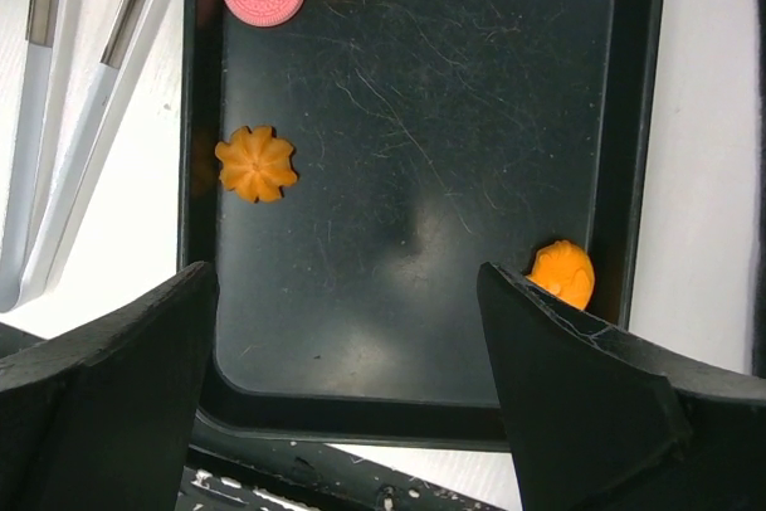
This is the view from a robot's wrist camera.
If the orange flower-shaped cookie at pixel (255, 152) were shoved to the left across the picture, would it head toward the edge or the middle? the edge
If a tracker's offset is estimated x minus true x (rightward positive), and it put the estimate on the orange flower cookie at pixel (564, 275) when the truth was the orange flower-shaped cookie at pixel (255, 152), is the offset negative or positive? positive
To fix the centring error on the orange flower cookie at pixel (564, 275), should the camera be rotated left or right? right
